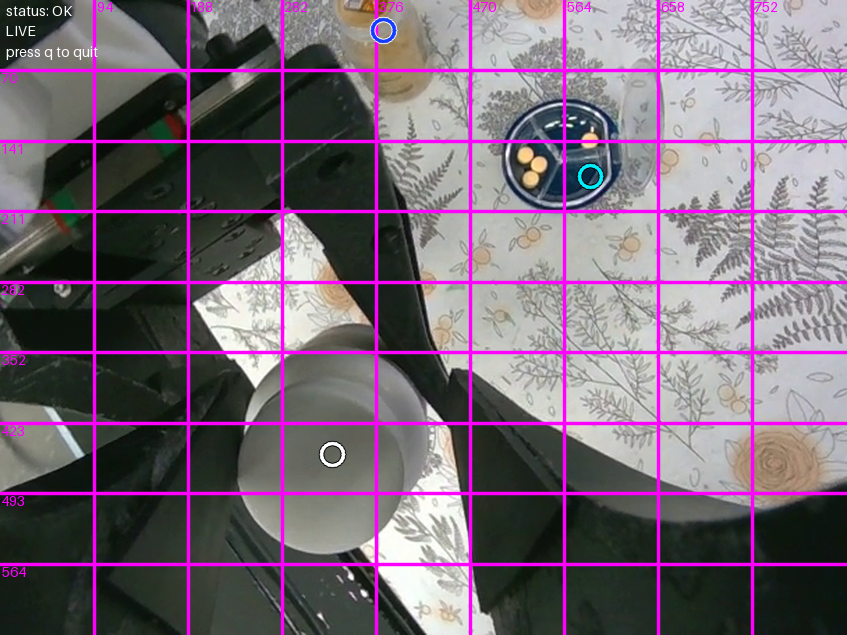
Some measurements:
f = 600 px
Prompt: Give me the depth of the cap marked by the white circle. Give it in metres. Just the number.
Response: 0.137

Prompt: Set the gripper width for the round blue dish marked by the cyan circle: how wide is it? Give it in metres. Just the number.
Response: 0.073

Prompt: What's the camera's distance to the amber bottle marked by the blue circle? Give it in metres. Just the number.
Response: 0.353

